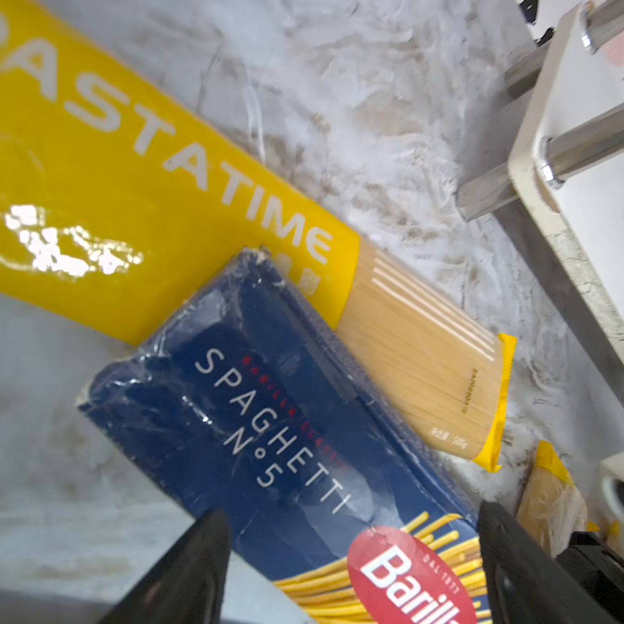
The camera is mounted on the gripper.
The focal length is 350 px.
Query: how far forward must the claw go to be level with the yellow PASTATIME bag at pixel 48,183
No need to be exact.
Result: about 0.05 m
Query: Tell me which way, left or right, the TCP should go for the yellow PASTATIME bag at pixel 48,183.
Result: left
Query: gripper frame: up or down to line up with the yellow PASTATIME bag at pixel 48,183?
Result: up
